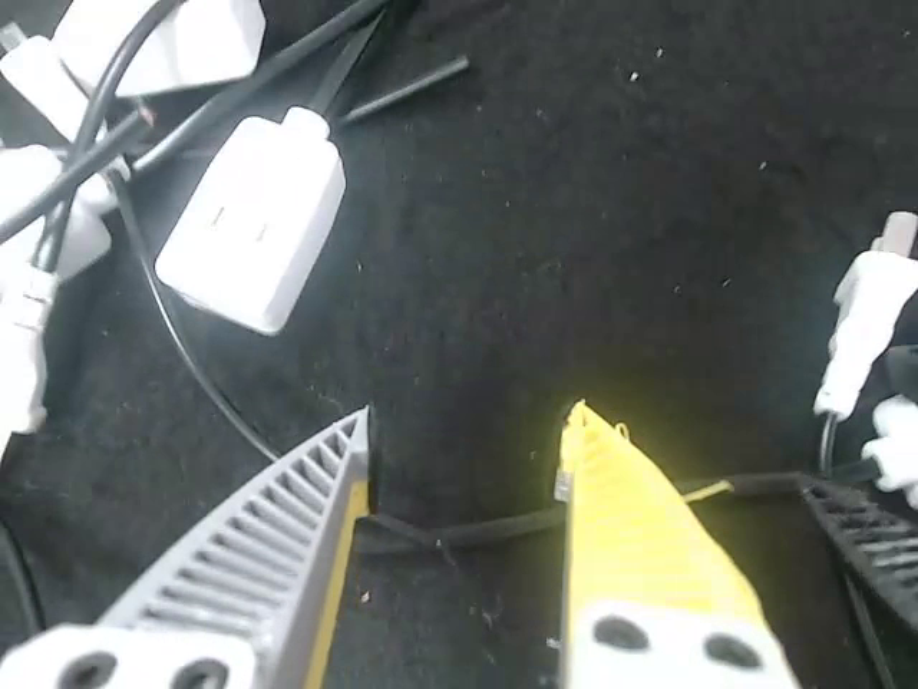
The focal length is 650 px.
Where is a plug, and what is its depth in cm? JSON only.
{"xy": [878, 283], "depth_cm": 15.5}
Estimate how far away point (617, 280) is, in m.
0.171
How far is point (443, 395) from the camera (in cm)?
16.5
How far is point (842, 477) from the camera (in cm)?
15.6
